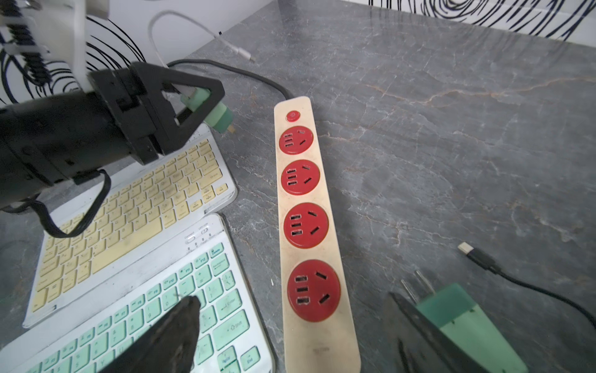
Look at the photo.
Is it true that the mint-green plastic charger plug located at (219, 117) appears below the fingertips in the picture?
no
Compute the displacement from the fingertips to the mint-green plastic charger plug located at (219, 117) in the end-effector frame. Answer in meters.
left: 0.087, up: 0.045 and forward: 0.190
